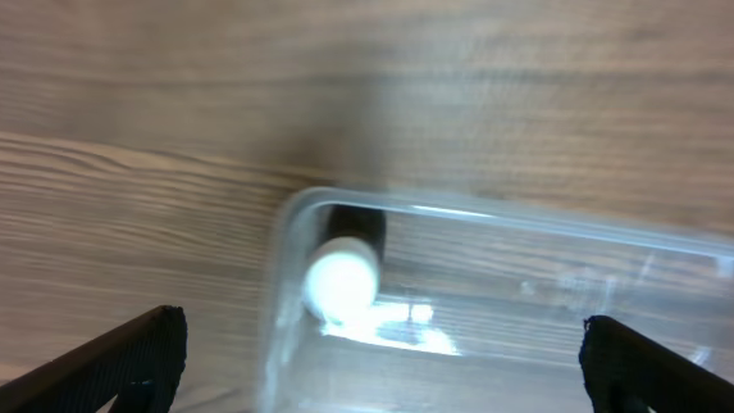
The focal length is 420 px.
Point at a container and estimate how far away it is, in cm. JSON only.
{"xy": [504, 271], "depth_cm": 28.8}
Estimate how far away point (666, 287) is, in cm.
29.4
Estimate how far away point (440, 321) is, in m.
0.29
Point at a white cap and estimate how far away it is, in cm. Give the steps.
Location: (342, 278)
Edges: (341, 237), (341, 321)
Size in pixels = 321 − 237 = 84 px
Physical size ≈ 3.4 cm
Distance from the camera = focal length × physical size ÷ size in pixels = 420 × 3.4 ÷ 84 = 17.0 cm
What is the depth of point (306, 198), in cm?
27.5
